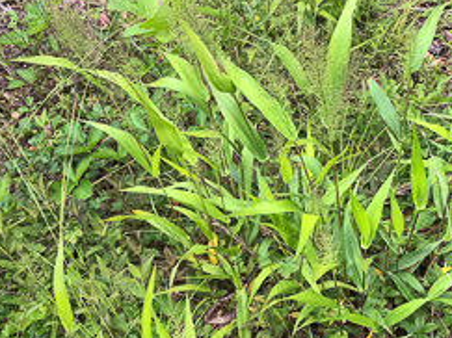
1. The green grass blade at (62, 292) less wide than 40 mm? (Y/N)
Y
